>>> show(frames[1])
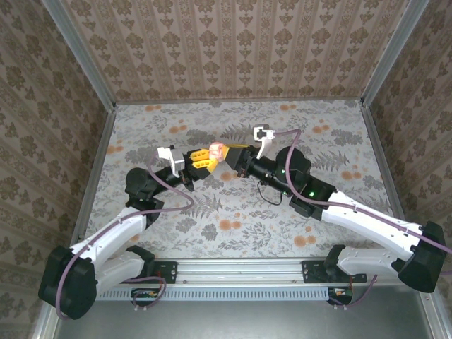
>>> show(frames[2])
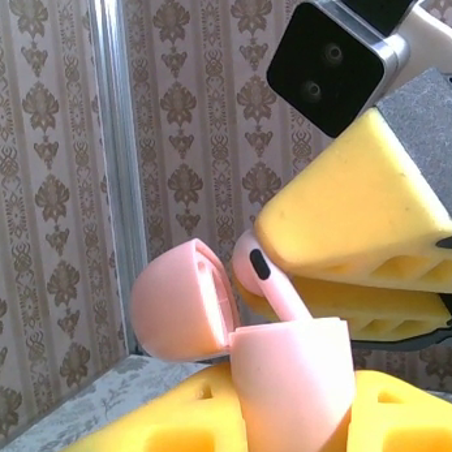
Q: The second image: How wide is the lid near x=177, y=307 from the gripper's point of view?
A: 18 millimetres.
